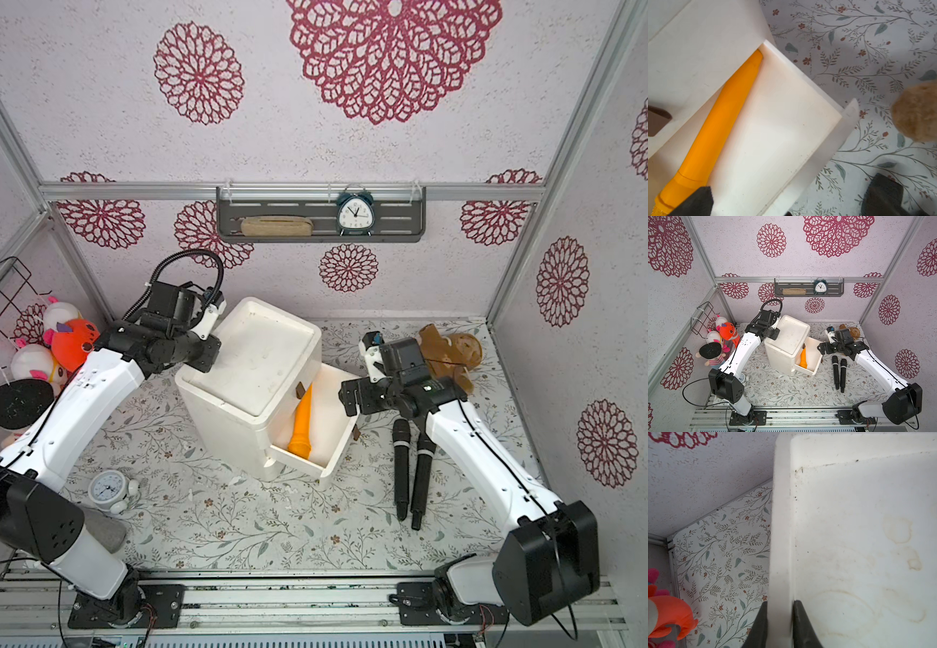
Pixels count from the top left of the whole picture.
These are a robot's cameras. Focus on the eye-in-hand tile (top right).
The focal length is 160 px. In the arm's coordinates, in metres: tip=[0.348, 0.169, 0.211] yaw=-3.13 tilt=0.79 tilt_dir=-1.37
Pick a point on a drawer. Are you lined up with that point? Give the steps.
Drawer: pixel (785, 126)
Where the gripper would land if lowered vertically: (800, 185)
Error right in the picture ≈ -0.028 m
Error up in the picture ≈ 0.061 m
Picture right, in the arm's axes = (cos(yaw), sin(yaw)) = (cos(-3.13), sin(-3.13)) = (-1.000, -0.012)
Picture up, in the arm's axes = (-sin(yaw), cos(yaw)) = (0.012, -1.000)
Move = error right × picture right + error up × picture up = -0.028 × (-1.000, -0.012) + 0.061 × (0.012, -1.000) = (0.029, -0.061) m
Target = tip + move = (0.348, 0.169) + (0.029, -0.061) = (0.377, 0.108) m
Distance to move = √(0.029² + (-0.061)²) = 0.068 m
Lined up (within 0.02 m)? 0.068 ≥ 0.02, so no
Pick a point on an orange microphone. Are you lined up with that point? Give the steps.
Orange microphone: pixel (719, 123)
Where the gripper would land if lowered vertically: (800, 185)
Error right in the picture ≈ -0.104 m
Error up in the picture ≈ 0.060 m
Picture right, in the arm's axes = (cos(yaw), sin(yaw)) = (cos(-3.13), sin(-3.13)) = (-1.000, -0.012)
Picture up, in the arm's axes = (-sin(yaw), cos(yaw)) = (0.012, -1.000)
Move = error right × picture right + error up × picture up = -0.104 × (-1.000, -0.012) + 0.060 × (0.012, -1.000) = (0.105, -0.059) m
Target = tip + move = (0.348, 0.169) + (0.105, -0.059) = (0.453, 0.110) m
Distance to move = √(0.105² + (-0.059)²) = 0.120 m
Lined up (within 0.02 m)? 0.120 ≥ 0.02, so no
